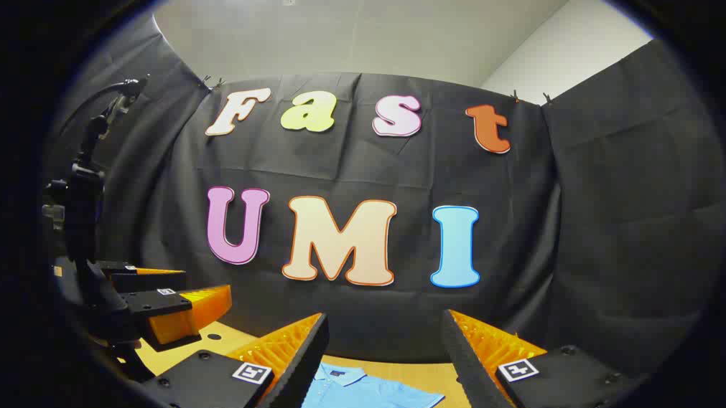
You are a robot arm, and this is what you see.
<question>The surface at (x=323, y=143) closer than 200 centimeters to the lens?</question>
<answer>yes</answer>
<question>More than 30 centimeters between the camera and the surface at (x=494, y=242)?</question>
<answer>yes</answer>
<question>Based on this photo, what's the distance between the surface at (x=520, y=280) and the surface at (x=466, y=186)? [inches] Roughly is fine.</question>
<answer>roughly 18 inches</answer>
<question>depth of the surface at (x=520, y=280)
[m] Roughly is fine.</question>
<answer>roughly 0.64 meters</answer>
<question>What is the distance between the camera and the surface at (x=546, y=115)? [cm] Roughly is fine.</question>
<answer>roughly 92 centimeters</answer>
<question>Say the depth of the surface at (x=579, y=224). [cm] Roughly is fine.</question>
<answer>roughly 58 centimeters</answer>
